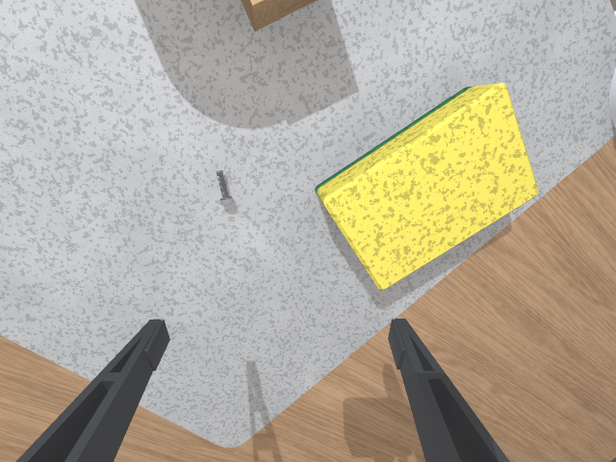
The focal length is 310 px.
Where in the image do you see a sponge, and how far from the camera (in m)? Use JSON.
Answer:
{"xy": [432, 184], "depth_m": 0.169}

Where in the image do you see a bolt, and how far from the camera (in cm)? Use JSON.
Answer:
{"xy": [223, 189], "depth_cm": 18.0}

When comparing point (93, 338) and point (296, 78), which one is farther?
point (93, 338)

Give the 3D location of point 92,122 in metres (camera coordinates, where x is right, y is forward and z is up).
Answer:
(-0.114, 0.163, 0.057)

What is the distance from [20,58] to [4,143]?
44 mm

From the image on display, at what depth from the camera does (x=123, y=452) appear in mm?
251

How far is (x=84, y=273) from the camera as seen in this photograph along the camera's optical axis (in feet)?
0.63

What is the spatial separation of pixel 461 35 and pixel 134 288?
0.25 metres

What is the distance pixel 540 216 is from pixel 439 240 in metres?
0.10

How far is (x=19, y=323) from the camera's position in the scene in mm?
198

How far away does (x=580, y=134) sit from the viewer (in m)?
0.21

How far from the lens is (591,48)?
0.611 ft

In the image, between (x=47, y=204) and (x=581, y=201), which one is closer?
(x=47, y=204)

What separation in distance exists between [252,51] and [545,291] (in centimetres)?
28.2

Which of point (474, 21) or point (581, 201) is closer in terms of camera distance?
point (474, 21)

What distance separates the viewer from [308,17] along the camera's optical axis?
0.16 m

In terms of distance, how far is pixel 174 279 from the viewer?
0.20 meters

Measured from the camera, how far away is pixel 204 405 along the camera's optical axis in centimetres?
24.4

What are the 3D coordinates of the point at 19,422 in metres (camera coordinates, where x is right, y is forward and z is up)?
(-0.212, 0.226, -0.140)
